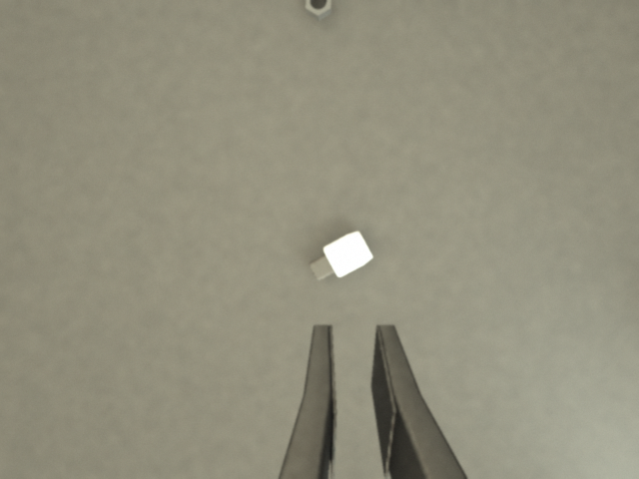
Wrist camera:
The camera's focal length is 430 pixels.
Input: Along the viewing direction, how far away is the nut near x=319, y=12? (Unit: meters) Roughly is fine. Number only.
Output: 0.22
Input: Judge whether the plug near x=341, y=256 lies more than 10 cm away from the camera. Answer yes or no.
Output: Yes
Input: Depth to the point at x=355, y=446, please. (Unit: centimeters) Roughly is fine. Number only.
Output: 25
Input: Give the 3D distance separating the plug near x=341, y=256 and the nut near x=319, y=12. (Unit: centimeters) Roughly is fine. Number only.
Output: 13
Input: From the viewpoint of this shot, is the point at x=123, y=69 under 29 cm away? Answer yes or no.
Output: Yes
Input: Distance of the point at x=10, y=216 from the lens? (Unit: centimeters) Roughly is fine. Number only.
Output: 24
